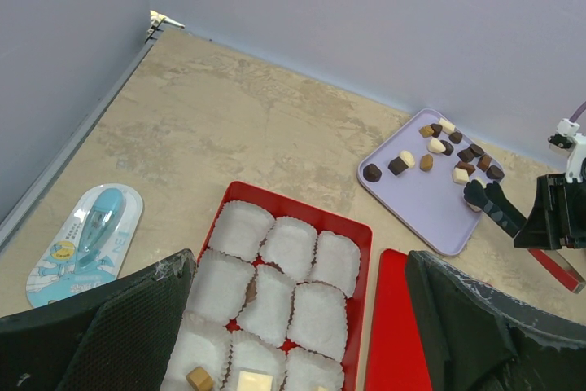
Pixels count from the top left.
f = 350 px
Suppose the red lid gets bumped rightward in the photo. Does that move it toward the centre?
no
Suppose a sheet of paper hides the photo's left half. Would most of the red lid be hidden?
no
